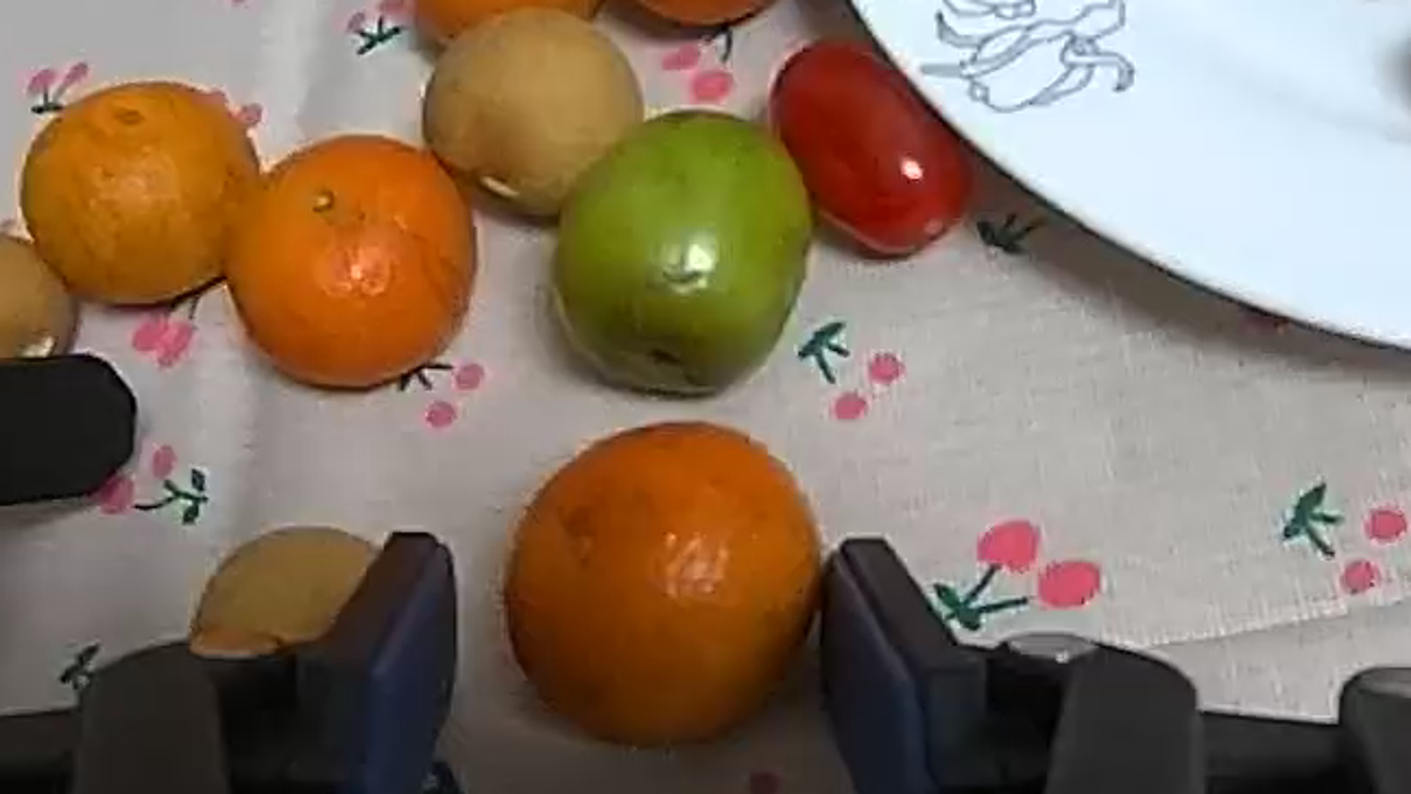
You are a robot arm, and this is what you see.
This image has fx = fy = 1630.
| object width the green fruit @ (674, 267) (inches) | 1 |
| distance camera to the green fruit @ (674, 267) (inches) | 7 |
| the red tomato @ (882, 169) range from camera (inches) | 7 |
